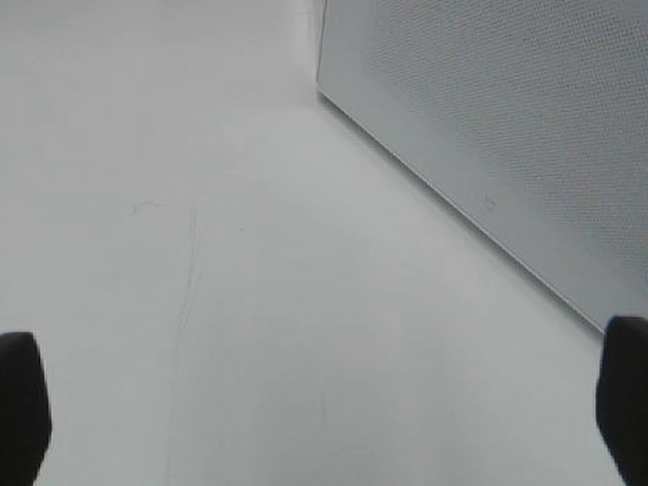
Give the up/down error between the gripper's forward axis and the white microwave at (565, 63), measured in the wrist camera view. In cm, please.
Up by 1.5 cm
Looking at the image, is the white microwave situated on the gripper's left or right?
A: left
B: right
B
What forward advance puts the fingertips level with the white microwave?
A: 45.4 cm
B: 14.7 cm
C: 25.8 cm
C
